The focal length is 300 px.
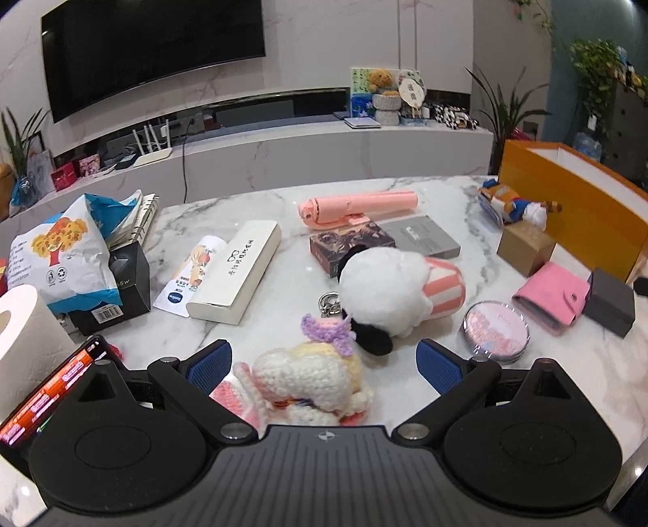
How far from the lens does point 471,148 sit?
1.44m

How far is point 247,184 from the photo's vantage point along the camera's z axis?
1.35m

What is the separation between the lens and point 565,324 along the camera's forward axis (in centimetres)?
23.6

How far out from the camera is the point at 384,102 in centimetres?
130.7

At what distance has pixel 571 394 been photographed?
0.06m

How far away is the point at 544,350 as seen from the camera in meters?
0.24

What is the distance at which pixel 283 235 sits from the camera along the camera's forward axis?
1.387 feet

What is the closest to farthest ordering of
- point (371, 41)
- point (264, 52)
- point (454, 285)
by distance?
point (454, 285) → point (264, 52) → point (371, 41)

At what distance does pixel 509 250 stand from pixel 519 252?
17 millimetres

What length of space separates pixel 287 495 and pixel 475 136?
176.2 cm

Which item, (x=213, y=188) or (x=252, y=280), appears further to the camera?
(x=213, y=188)

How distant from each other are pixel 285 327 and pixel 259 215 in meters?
0.24

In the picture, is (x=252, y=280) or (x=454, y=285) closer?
(x=454, y=285)

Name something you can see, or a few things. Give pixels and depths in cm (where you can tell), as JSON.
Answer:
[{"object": "phone", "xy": [49, 389]}, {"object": "pink selfie stick", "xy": [357, 207], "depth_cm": 41.8}, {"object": "white carton", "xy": [239, 268], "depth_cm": 32.8}, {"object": "marble table", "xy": [284, 292], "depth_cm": 33.7}, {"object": "snack bag", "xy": [61, 256]}, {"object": "crocheted cream doll", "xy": [308, 377], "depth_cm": 16.3}]

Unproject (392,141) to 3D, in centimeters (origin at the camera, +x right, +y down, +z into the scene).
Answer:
(32.1, -62.8, 135.5)

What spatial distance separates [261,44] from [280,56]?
0.499 feet

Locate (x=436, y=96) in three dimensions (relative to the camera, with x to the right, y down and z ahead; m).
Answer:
(0.647, -1.025, 1.481)

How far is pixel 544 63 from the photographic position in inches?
52.33
